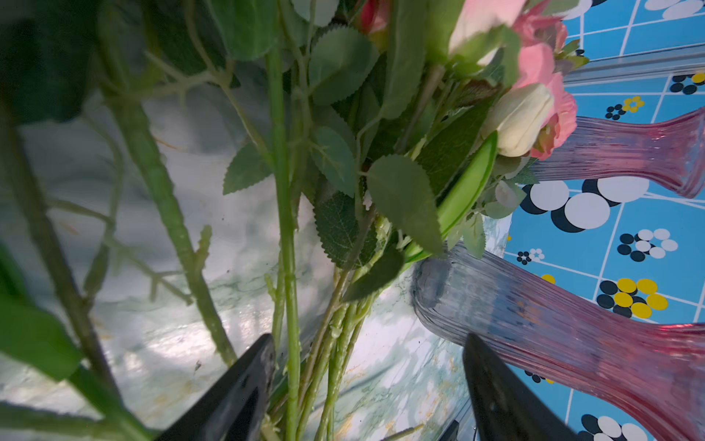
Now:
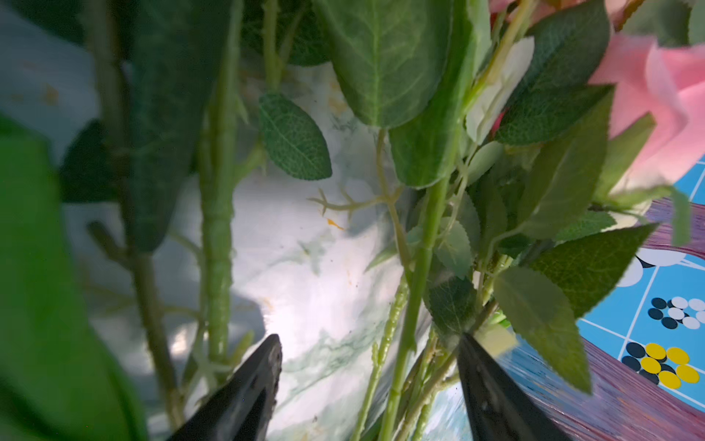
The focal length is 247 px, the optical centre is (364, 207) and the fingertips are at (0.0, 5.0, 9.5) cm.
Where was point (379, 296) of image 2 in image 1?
[266, 234]
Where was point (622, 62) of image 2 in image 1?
out of view
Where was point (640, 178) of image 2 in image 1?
[476, 21]
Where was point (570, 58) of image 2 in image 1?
out of view
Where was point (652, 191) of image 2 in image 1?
[491, 35]
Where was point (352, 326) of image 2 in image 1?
[229, 265]
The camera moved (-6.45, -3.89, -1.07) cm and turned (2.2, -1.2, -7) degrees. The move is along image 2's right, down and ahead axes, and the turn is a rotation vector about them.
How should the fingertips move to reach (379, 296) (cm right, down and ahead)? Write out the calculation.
Same point in image 1: (266, 234)
Lens distortion: small
Corrected for the turn = (266, 234) rotated by (-2.2, 1.2, 7) degrees = (268, 232)
Disparity in x = 268 - 379 = -111 px
Pixels from centre = 268 - 364 = -96 px
Depth = (focal length * move right - pixels from centre * move ahead) / disparity = (247 * (-6.45) - (-96) * (-1.07)) / (-111) = (-1593.15 - 102.72) / (-111) = -1695.87 / (-111) = 15.3 cm
Right of the camera ≈ 1.0 cm
Down from the camera ≈ 5.2 cm
From the fingertips = (right, down, depth) - fingertips = (1.0, 5.2, 15.3) - (0.0, 5.0, 9.5) = (1.0, 0.2, 5.8) cm
Between the fingers? no
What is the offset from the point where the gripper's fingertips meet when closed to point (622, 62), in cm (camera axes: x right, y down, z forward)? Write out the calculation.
Same point in image 1: out of view, so can't triangulate
Depth ≈ 9.3 cm
Right of the camera ≈ 9.8 cm
Down from the camera ≈ -5.2 cm
From the fingertips = (right, down, depth) - fingertips = (9.8, -5.2, 9.3) - (0.0, 5.0, 9.5) = (9.8, -10.2, -0.2) cm
Between the fingers? no
